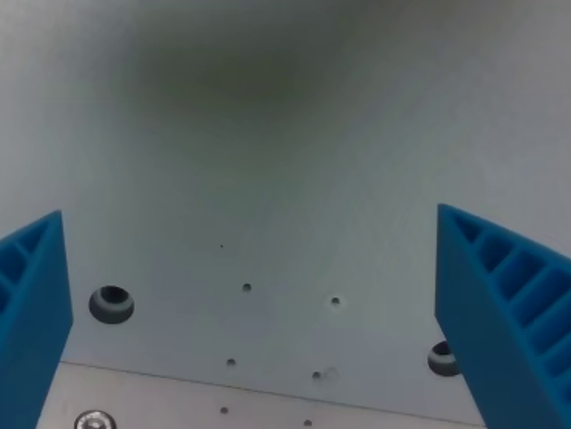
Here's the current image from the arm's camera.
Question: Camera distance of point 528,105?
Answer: Its depth is about 0.350 m.

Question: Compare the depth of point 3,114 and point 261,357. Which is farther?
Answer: Point 261,357 is farther.

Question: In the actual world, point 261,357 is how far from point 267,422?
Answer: Close to 0.034 m.

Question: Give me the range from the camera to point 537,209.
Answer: I'd estimate 0.370 m.

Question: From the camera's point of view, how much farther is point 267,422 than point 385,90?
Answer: About 0.066 m further away.

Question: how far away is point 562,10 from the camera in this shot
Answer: Approximately 0.334 m.

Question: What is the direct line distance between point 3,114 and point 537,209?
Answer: roughly 0.206 m

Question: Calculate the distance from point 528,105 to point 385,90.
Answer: Somewhere around 0.054 m.

